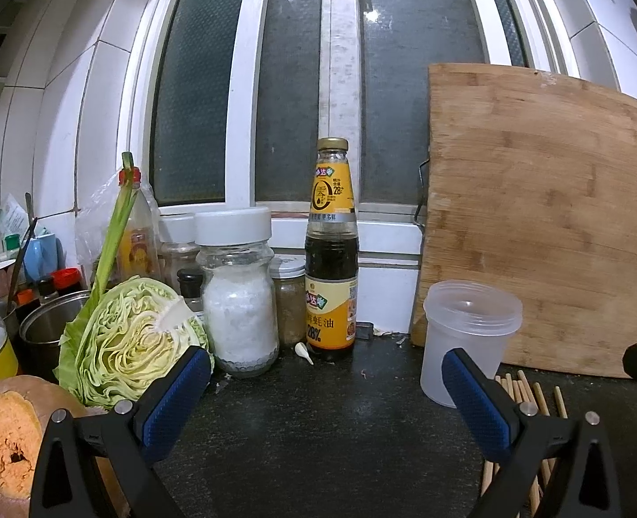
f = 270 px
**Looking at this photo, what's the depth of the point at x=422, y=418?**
7.9 in

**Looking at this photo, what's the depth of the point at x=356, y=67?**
12.3 in

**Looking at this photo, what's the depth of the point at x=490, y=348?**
7.0 in

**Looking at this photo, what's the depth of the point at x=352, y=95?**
12.7 in

